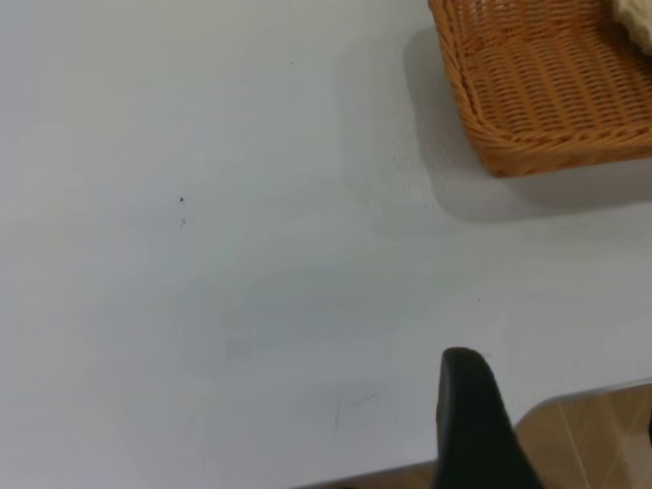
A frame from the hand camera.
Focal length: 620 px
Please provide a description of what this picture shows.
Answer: A woven brown basket, with part of a pale object inside it, rests on a white tabletop, while a dark gripper finger is visible at the lower edge and a brown floor appears beyond the table.
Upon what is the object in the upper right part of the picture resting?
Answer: On the white tabletop
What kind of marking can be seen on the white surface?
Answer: The white surface bears a few small dark specks and faint scuffs.
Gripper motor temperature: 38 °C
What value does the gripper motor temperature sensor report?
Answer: 38 °C
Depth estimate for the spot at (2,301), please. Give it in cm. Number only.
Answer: 47.0
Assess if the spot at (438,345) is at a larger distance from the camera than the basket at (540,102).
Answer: no
